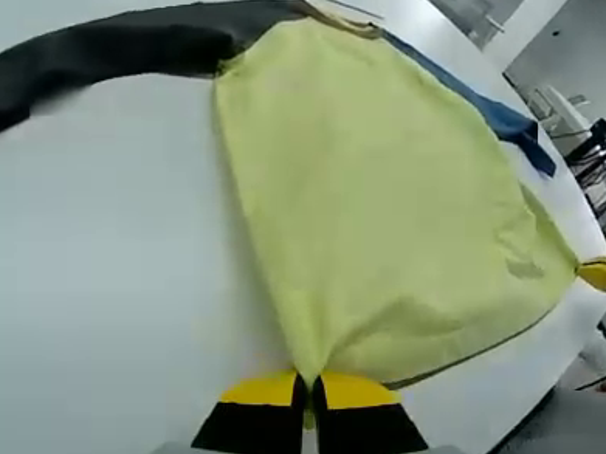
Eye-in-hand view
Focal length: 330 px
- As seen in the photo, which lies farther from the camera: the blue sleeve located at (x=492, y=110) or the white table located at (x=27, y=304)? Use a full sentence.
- For the blue sleeve located at (x=492, y=110) versus the white table located at (x=27, y=304), the deeper object is the blue sleeve.
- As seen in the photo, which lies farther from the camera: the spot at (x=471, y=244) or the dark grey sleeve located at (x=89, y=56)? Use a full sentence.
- For the spot at (x=471, y=244) versus the dark grey sleeve located at (x=89, y=56), the deeper object is the spot at (x=471, y=244).
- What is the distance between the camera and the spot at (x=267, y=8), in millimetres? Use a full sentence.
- The z-distance from the camera to the spot at (x=267, y=8) is 315 millimetres.
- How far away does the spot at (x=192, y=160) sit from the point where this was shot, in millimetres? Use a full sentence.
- From the viewpoint of this photo, the spot at (x=192, y=160) is 181 millimetres away.
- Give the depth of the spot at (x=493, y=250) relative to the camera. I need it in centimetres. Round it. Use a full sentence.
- The range from the camera to the spot at (x=493, y=250) is 24 centimetres.
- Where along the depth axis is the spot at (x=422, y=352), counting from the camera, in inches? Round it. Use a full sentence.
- Seen from the camera, the spot at (x=422, y=352) lies at a depth of 6 inches.
